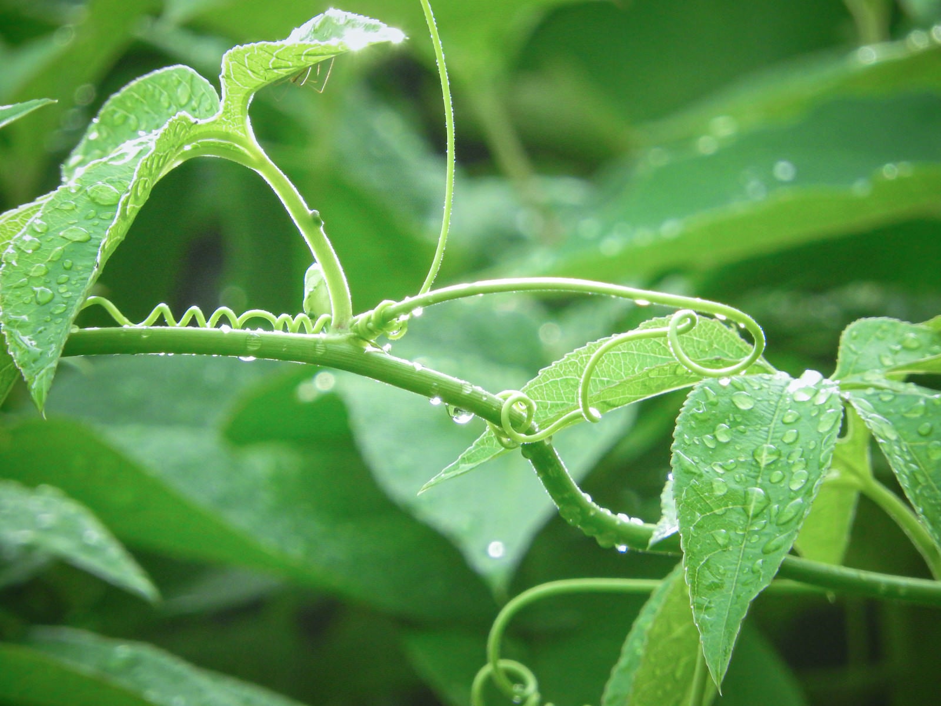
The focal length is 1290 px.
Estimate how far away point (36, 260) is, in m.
0.207
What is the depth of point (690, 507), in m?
0.211
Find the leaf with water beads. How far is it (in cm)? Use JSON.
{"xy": [614, 379], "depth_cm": 23.5}
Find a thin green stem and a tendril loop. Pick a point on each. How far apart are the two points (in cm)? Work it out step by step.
Thin green stem: at (294, 209), depth ≈ 23.1 cm
Tendril loop: at (216, 317), depth ≈ 23.1 cm
Offset in the image plane ≈ 2.4 cm
Depth offset = 23.1 − 23.1 = 0.0 cm
Total distance = √(offset in the image plane² + depth offset²) = √(2.4² + 0.0²) = 2.4 cm
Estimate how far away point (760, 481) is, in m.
0.212
